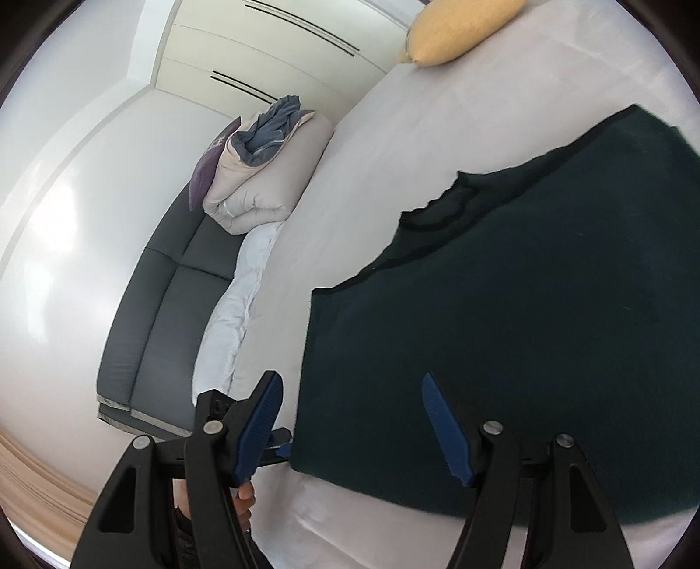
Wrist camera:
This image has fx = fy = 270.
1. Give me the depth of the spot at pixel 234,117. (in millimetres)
1893
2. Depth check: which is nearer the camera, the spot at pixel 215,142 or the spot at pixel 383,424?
spot at pixel 383,424
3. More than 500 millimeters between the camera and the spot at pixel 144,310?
yes
